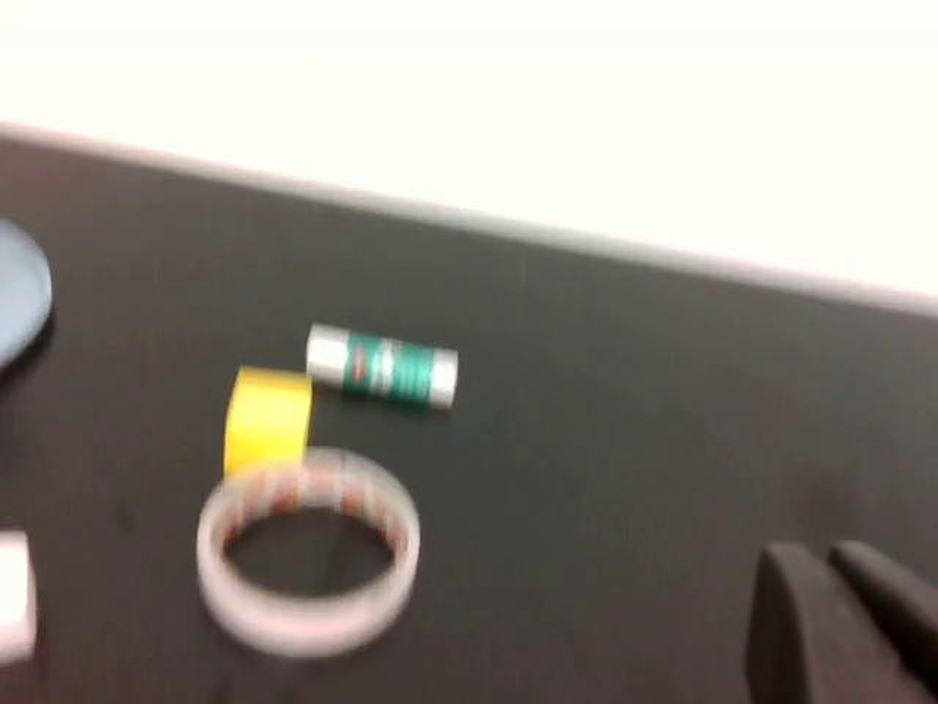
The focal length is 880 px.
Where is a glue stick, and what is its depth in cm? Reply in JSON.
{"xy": [383, 365], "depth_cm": 49.2}
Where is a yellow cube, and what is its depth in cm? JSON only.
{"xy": [267, 418], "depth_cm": 41.3}
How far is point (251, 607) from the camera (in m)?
0.351
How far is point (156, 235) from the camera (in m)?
0.584
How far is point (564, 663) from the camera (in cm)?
37.9
